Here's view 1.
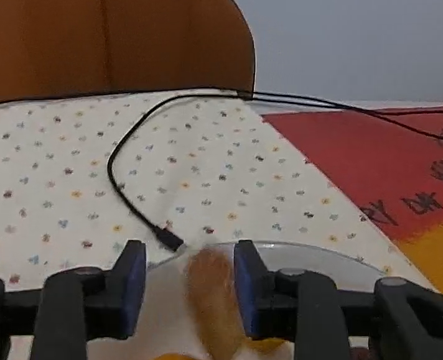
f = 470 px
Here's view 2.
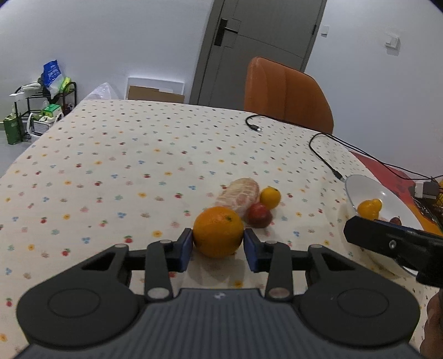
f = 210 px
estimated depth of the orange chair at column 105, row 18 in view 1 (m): 0.615
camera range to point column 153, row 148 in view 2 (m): 0.268
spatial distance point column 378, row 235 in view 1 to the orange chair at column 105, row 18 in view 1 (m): 0.477
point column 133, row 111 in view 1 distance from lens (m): 0.460
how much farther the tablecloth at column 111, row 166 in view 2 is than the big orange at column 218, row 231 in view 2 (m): 0.078
